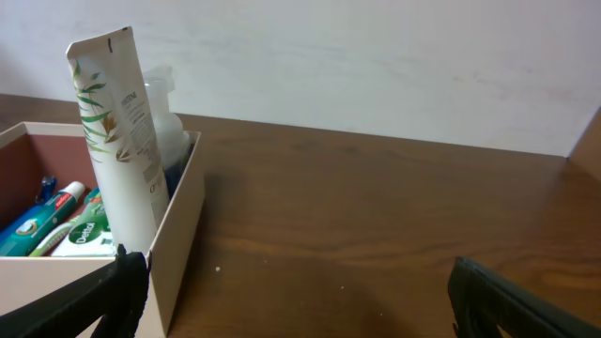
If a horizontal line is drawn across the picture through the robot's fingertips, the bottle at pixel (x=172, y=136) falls above it.
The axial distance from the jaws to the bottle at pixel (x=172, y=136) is 7.7 in.
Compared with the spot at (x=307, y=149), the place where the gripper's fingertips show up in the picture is lower.
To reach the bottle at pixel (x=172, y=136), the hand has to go left.
